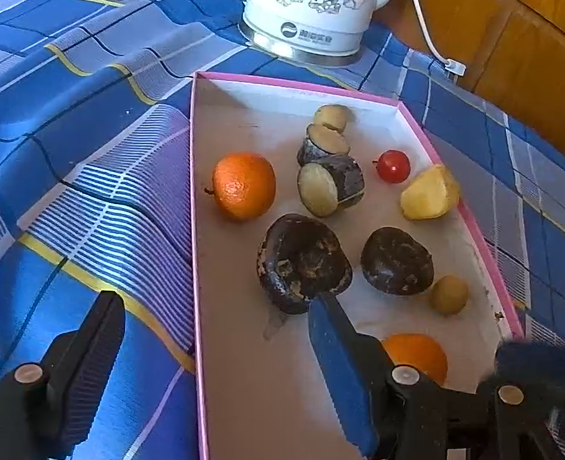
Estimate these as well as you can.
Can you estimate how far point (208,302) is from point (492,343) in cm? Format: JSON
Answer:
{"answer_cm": 18.3}
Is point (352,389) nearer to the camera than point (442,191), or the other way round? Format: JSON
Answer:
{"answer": "point (352,389)"}
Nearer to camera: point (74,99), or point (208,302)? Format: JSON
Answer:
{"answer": "point (208,302)"}
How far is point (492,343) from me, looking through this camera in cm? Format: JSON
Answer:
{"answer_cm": 21.7}
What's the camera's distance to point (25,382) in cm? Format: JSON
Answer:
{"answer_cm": 6.3}
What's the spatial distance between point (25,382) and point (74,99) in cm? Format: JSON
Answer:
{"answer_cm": 22.7}
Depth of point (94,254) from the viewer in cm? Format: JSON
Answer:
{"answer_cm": 18.7}
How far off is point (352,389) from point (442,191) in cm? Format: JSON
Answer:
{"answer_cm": 19.1}
